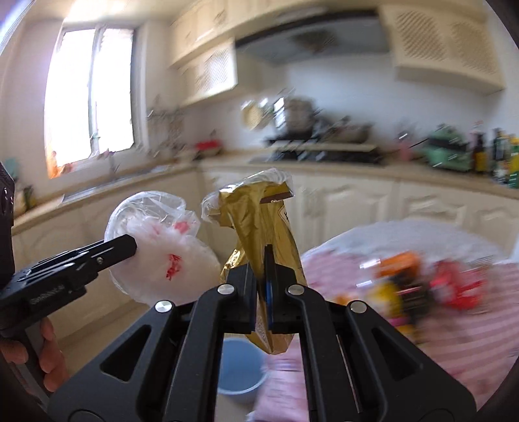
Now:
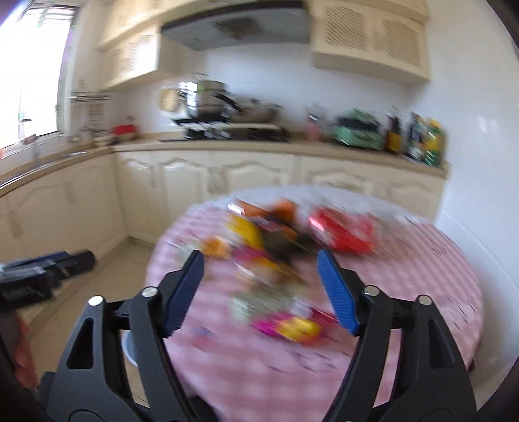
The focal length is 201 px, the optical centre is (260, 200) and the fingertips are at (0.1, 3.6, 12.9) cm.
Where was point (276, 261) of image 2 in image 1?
[410, 324]
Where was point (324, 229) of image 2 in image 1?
[443, 287]
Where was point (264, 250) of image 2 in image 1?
[401, 317]
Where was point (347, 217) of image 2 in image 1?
[461, 273]
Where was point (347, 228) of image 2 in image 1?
[462, 284]
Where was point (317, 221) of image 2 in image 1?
[438, 279]
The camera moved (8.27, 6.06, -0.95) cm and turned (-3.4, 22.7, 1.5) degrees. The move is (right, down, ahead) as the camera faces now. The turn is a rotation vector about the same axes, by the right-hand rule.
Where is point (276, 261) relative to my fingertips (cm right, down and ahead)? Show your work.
Match in image 1: (410, 324)
Lens distortion: too large to triangulate
Estimated depth ≈ 21.5 cm
Right of the camera ≈ 1.7 cm
Down from the camera ≈ 6.8 cm
From the fingertips = (right, down, depth) − fingertips = (1.7, 6.8, 21.5) − (0.1, 3.6, 12.9) = (1.6, 3.2, 8.6) cm
Between the fingers? no
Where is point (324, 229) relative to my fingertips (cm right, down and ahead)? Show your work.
Match in image 1: (443, 287)
Lens distortion: too large to triangulate
Estimated depth ≈ 26.6 cm
Right of the camera ≈ 8.8 cm
Down from the camera ≈ 4.1 cm
From the fingertips = (right, down, depth) − fingertips = (8.8, 4.1, 26.6) − (0.1, 3.6, 12.9) = (8.7, 0.5, 13.7) cm
Between the fingers? no
